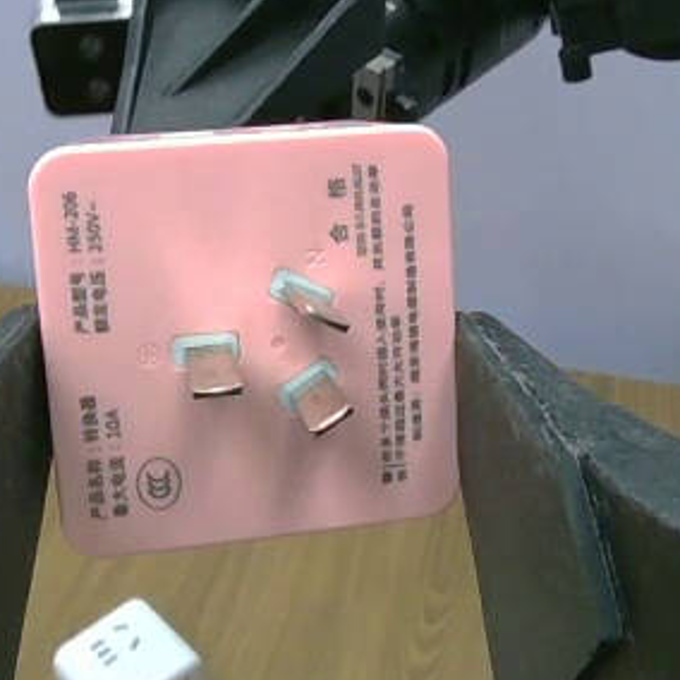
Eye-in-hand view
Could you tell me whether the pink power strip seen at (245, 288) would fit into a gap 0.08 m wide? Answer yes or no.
yes
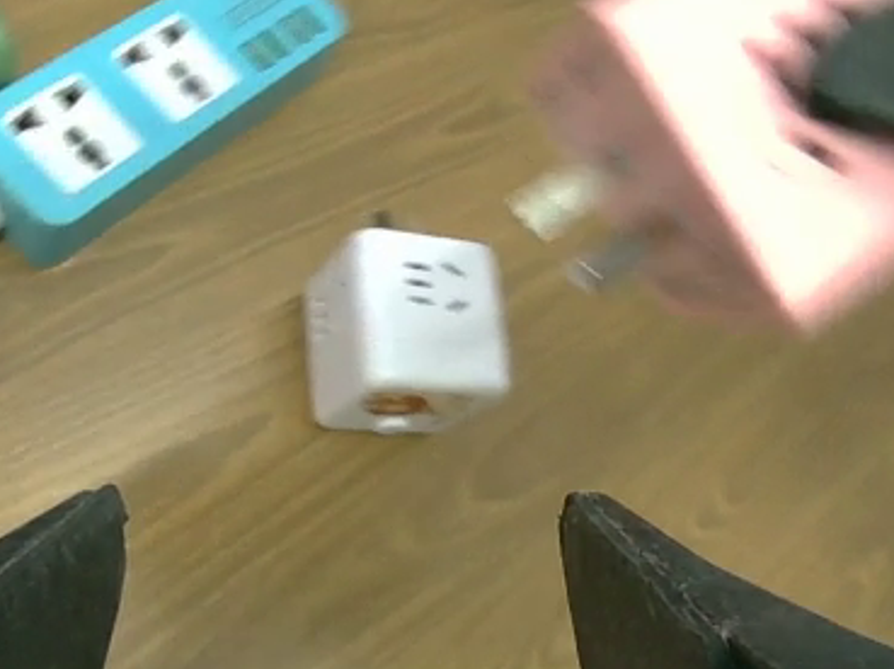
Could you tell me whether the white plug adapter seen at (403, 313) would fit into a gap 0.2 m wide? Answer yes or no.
yes
